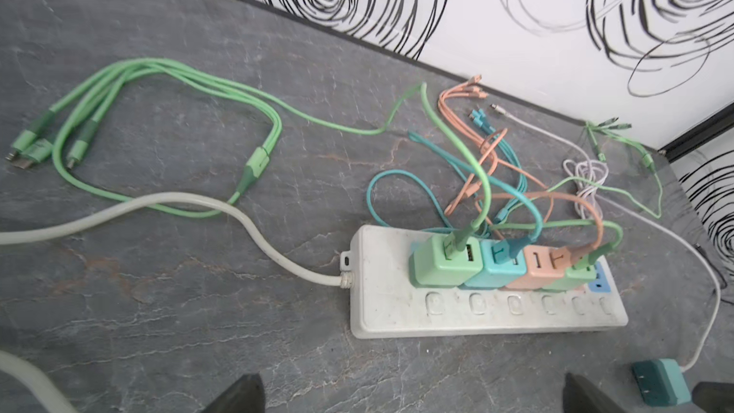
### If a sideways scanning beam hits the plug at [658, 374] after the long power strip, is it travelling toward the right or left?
right

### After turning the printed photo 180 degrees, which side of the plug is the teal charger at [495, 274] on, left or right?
right

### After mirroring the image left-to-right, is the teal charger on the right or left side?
left

